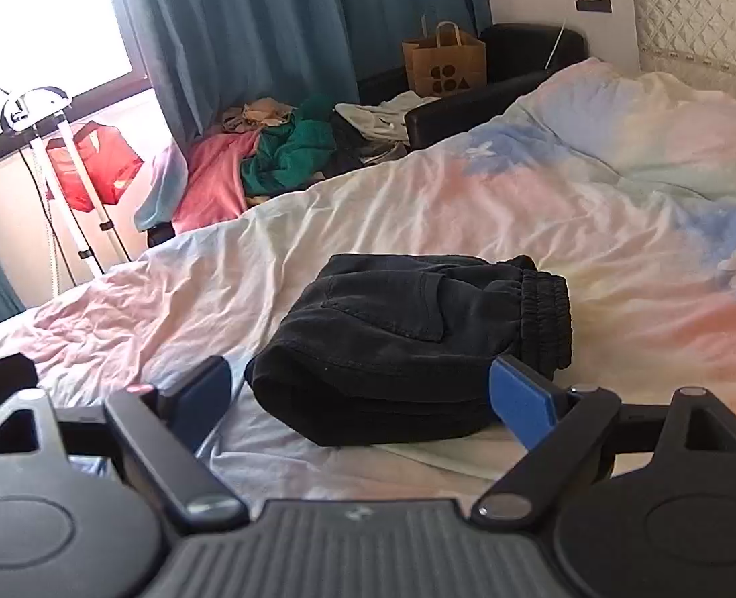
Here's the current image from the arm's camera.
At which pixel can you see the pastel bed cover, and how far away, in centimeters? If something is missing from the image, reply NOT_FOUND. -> (688, 245), 58 cm
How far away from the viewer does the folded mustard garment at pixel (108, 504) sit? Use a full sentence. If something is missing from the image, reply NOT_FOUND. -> NOT_FOUND
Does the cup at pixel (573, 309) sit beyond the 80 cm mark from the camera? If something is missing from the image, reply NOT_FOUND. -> NOT_FOUND
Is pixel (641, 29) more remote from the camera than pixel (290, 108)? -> No
